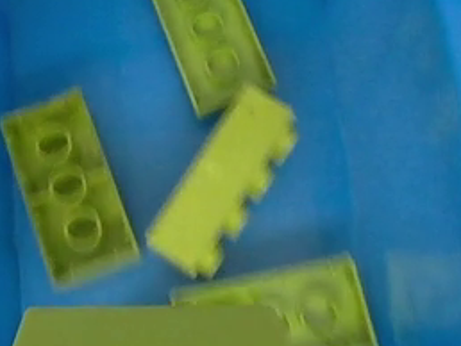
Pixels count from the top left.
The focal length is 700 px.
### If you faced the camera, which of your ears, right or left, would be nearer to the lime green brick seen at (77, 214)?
Right

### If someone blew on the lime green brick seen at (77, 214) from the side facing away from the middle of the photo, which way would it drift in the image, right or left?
Right

